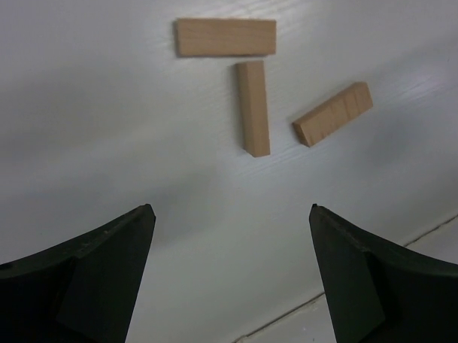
Compared with the jaws, is the light-tan wood block @ 251,77 on the left or the right?
A: right
B: left
A
In gripper-forward terms, how far away is the light-tan wood block @ 251,77 from the tips?
A: 11.9 cm
B: 3.2 cm
C: 1.7 cm
D: 6.2 cm
A
